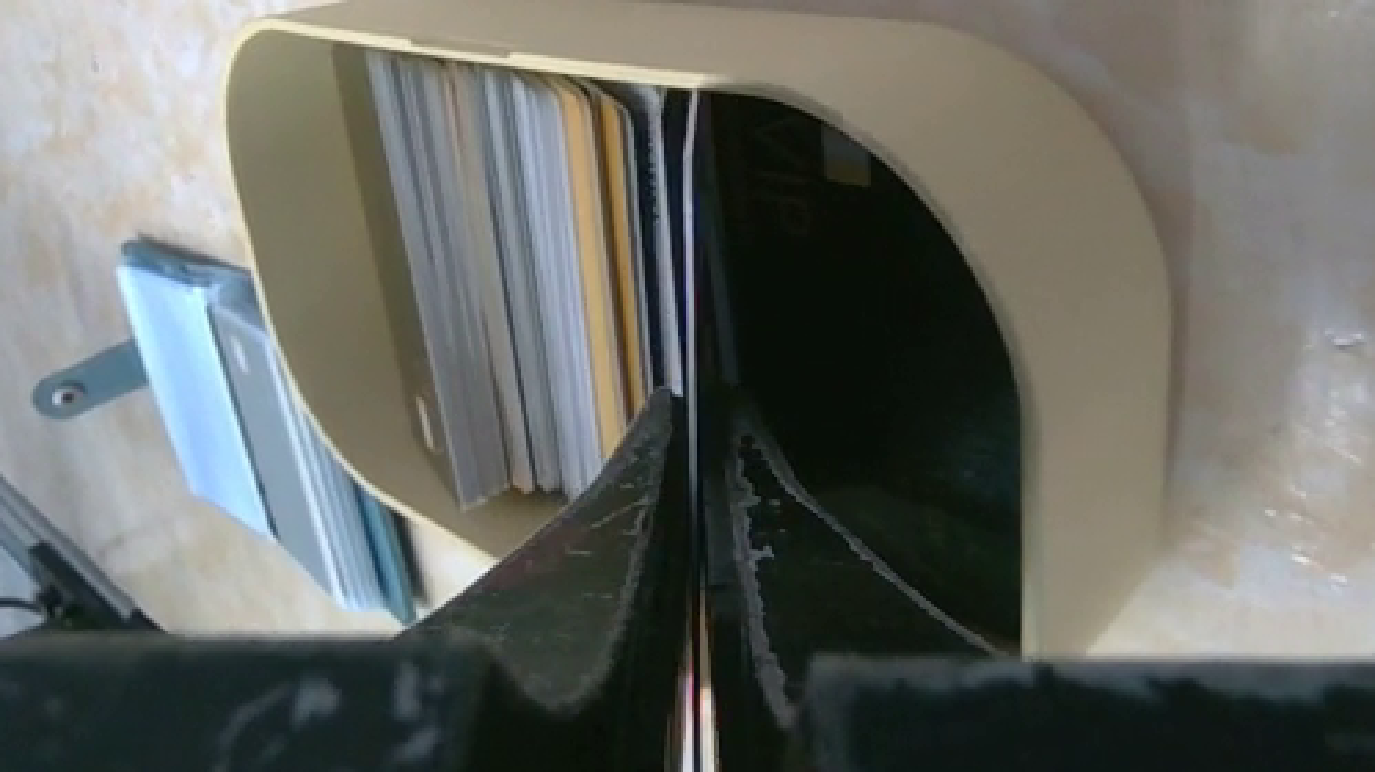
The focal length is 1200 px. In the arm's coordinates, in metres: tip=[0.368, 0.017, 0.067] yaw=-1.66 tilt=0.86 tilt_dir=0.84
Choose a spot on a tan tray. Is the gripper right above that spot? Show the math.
Tan tray: at (963, 119)
Where the gripper would land: (906, 299)
Gap right in the image ≈ 0.018 m
Gap up in the image ≈ 0.036 m
Image right, in the arm's axes = (cos(yaw), sin(yaw)) = (cos(-1.66), sin(-1.66)) = (-0.089, -0.996)
Image up, in the arm's axes = (-sin(yaw), cos(yaw)) = (0.996, -0.089)
Move = gap right · image right + gap up · image up = 0.018 · (-0.089, -0.996) + 0.036 · (0.996, -0.089) = (0.034, -0.021) m
New position = tip + move = (0.368, 0.017) + (0.034, -0.021) = (0.402, -0.004) m
Distance to move = √(0.034² + (-0.021)²) = 0.040 m
Lined up (within 0.02 m)? 0.040 ≥ 0.02, so no
